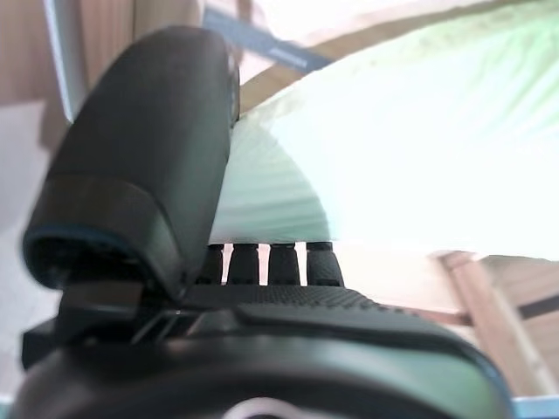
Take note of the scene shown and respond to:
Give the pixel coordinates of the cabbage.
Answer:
(419, 140)

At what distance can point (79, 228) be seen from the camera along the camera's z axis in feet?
0.157
